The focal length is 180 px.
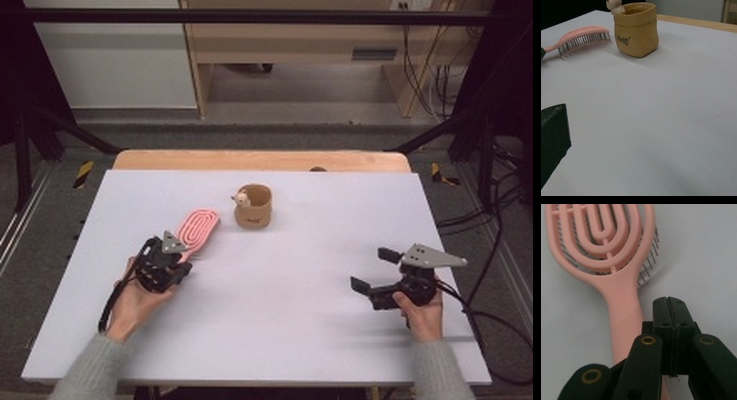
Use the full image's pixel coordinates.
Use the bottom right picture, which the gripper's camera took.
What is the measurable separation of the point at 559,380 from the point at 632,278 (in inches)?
3.33

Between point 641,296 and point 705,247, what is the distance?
2.57 inches

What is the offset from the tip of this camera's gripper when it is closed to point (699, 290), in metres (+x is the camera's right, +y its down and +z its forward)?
(0.029, -0.016, 0.015)

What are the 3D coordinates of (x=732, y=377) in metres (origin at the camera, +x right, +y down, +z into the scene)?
(0.026, 0.021, 0.047)

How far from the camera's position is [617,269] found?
0.375 ft

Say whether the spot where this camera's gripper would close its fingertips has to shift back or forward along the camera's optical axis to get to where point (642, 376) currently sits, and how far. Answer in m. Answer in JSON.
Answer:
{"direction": "back", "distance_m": 0.062}

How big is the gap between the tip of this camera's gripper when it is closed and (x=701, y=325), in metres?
0.029

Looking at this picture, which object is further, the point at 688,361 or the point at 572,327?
the point at 572,327

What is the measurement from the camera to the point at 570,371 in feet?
0.400

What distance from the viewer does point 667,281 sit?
134 millimetres

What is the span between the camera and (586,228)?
0.120m

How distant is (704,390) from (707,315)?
62mm

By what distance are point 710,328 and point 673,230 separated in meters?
0.087

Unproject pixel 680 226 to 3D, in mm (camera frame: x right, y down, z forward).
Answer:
(36, -65, 149)

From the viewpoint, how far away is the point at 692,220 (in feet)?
0.490

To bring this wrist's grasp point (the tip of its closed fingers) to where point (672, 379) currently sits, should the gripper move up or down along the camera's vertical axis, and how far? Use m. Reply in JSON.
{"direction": "down", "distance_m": 0.036}

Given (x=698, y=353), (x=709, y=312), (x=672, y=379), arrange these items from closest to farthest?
(x=698, y=353) < (x=672, y=379) < (x=709, y=312)

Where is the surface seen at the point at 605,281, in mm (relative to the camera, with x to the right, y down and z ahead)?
(-21, -12, 112)

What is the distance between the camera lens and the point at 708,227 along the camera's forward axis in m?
0.145

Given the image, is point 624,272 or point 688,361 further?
point 624,272

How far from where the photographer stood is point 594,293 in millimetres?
139

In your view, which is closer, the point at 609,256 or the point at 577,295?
the point at 609,256

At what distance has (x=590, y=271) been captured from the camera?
0.389ft

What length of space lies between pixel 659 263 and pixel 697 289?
36 mm

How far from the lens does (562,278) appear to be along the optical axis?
0.148 metres

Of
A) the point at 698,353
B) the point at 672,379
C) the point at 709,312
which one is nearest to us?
the point at 698,353

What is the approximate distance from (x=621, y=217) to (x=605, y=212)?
0.041 feet
